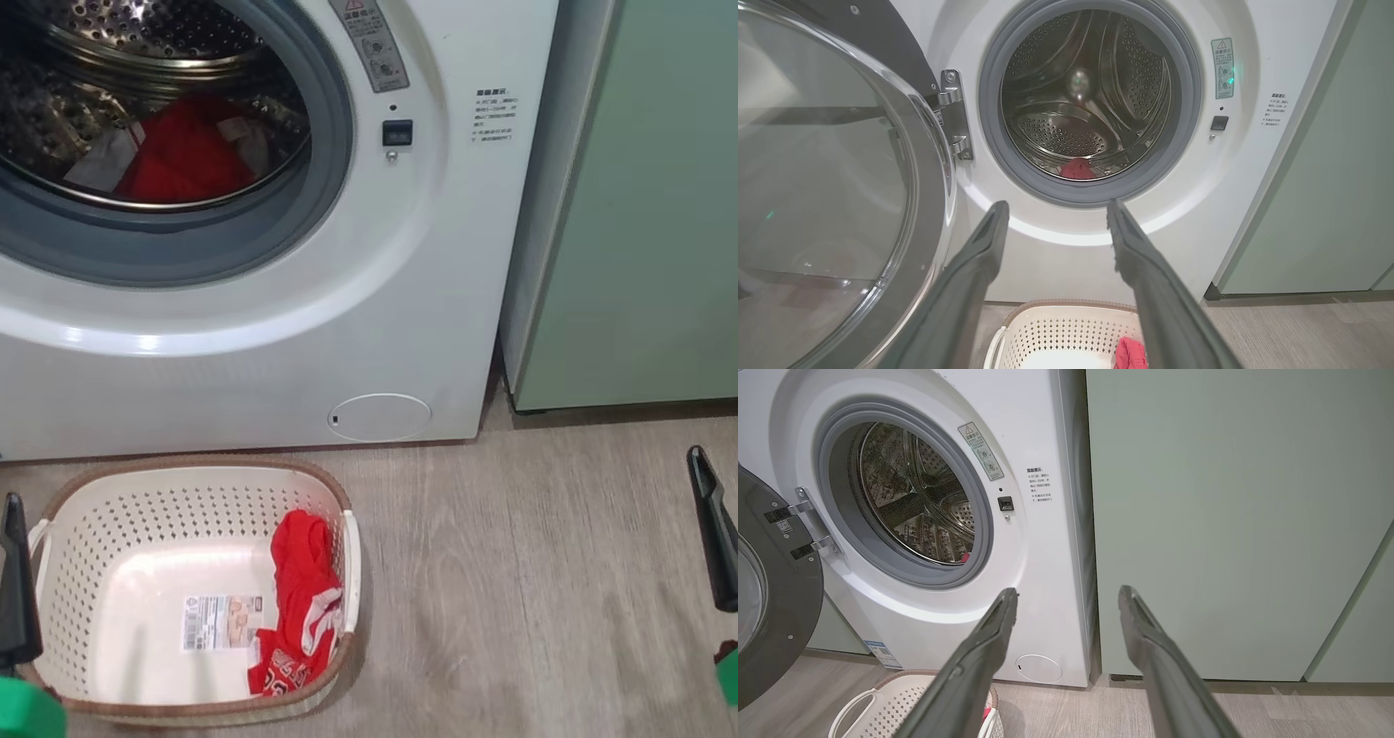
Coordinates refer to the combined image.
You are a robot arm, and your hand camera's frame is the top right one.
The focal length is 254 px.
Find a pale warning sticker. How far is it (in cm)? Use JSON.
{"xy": [1222, 67], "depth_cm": 34.5}
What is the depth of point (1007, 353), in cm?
44.5
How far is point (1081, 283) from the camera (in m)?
0.568
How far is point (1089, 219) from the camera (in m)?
0.498
